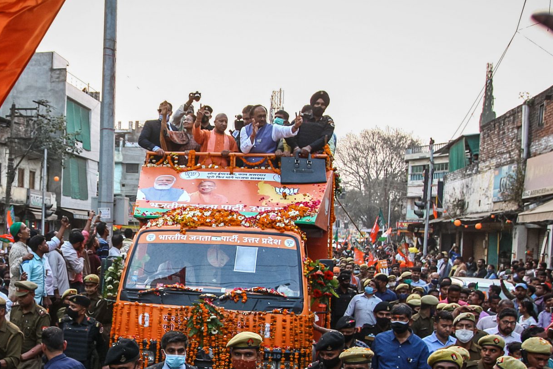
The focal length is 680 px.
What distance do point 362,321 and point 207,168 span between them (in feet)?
10.9

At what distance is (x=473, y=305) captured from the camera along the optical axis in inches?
414

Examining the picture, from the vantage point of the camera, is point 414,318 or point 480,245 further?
point 480,245

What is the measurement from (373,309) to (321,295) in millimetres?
2509

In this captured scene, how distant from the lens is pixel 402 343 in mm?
7325

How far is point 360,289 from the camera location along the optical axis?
14533 millimetres

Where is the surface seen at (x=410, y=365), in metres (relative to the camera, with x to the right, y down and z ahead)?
(1.41, 1.91, 7.15)

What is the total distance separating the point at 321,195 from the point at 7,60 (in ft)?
14.8

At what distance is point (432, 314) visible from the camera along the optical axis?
10.6m

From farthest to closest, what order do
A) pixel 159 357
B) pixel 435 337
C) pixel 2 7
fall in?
pixel 435 337, pixel 159 357, pixel 2 7

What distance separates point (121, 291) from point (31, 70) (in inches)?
1608

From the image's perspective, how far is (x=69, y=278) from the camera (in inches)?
430

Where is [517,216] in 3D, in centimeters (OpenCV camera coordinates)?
(811, 114, 2371)

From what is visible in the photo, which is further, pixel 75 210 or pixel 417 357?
pixel 75 210

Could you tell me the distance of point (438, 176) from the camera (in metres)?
56.4

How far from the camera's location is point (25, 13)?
18.2 feet

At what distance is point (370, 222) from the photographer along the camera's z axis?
57444 millimetres

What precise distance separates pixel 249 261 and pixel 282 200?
144 cm

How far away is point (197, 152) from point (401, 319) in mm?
3588

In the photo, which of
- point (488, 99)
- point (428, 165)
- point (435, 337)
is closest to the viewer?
point (435, 337)

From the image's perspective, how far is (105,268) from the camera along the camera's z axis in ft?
29.8

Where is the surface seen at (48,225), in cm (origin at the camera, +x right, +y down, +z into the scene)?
(-1240, 224, 3641)

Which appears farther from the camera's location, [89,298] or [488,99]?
[488,99]
